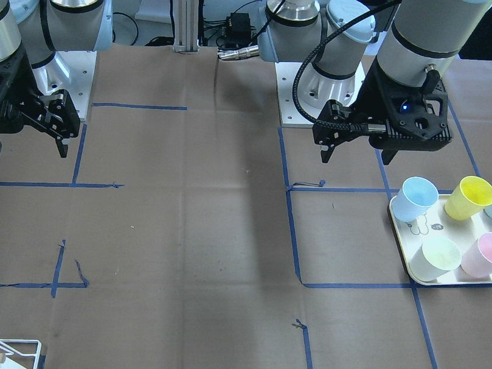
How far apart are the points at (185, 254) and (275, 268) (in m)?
0.190
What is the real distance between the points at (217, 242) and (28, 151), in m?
0.499
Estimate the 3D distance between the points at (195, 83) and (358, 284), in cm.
66.7
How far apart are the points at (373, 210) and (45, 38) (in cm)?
82.5
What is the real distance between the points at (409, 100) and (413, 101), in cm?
0.5
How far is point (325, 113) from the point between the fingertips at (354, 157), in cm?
10.8
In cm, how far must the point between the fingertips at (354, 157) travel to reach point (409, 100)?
16.8
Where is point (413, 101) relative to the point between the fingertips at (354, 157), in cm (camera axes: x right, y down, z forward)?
0.9, -3.4, -16.8
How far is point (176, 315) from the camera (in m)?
0.826
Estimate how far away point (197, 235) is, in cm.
91.0
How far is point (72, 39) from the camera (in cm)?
93.9
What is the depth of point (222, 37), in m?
2.243
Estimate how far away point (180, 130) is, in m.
1.056
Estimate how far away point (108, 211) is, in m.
0.935
